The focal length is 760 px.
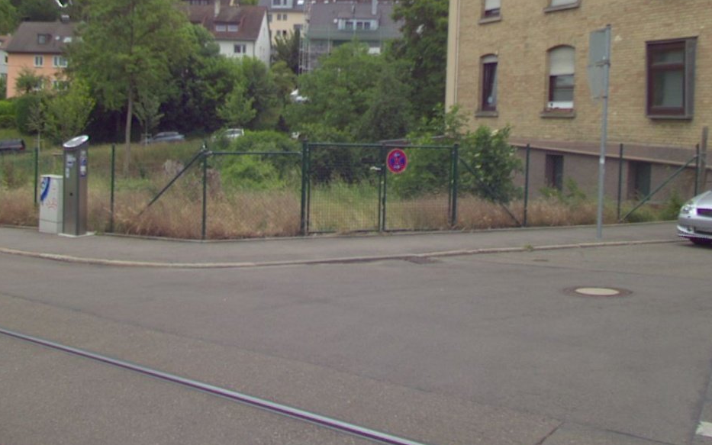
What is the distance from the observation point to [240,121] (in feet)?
202

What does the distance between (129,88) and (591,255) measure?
46.5 m

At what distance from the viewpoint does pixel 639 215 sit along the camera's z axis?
16.5 m

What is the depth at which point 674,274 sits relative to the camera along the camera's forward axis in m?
10.4

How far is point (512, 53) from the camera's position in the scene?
2511cm

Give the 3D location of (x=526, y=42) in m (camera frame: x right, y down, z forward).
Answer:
(5.41, -5.60, 24.54)

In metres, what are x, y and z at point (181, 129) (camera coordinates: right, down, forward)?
(-16.88, -8.68, 71.67)

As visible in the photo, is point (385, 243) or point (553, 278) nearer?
point (553, 278)

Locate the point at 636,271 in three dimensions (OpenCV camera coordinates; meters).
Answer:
(3.71, 0.60, 10.78)

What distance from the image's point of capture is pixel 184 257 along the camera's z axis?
35.9 feet

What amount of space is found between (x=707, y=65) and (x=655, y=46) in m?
1.43

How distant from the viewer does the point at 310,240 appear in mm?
12815

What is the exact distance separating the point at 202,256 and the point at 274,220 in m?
2.40

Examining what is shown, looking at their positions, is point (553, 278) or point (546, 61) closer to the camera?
point (553, 278)

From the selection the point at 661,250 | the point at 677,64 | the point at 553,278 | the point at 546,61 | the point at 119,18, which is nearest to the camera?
the point at 553,278

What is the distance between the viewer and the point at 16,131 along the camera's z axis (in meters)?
71.0

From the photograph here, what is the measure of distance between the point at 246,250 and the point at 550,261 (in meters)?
4.57

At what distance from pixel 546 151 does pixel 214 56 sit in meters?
55.3

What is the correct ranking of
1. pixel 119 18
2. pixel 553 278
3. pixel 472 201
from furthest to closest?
pixel 119 18 → pixel 472 201 → pixel 553 278

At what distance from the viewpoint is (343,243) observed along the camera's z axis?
1280cm

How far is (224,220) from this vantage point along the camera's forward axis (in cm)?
1456

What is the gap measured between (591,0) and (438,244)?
12.3 m
